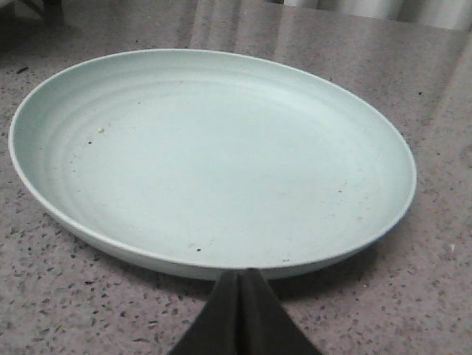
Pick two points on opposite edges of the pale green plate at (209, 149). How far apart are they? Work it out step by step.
Physical size ≈ 18.3 cm
Opposite edges: (8, 136), (414, 194)
Size in the image = √((414 - 8)² + (194 - 136)²) = 410 px
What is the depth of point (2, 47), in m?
0.316
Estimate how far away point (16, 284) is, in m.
0.153
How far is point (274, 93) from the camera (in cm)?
29.1
